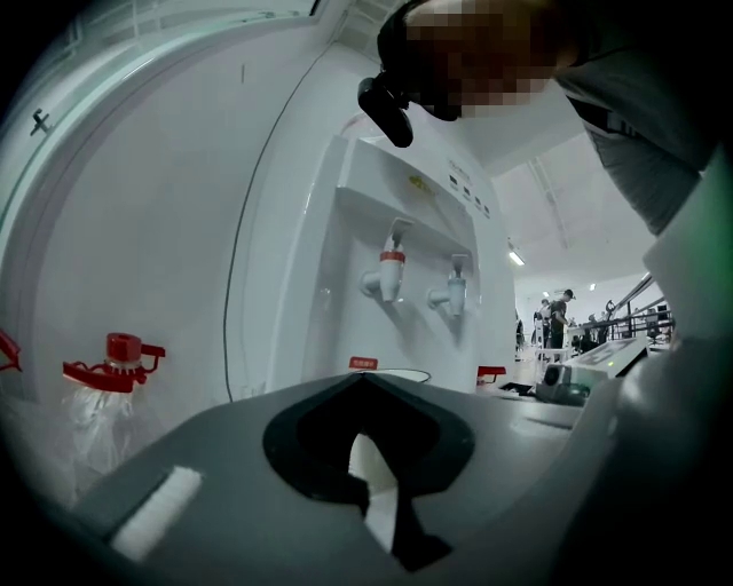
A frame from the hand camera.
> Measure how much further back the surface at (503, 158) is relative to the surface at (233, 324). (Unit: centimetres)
85.9cm.
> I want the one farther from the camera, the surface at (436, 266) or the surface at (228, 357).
The surface at (228, 357).
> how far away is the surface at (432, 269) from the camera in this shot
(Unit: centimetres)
24.8cm.
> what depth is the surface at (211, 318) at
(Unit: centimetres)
29.5cm.
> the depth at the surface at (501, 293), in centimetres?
97.4cm.
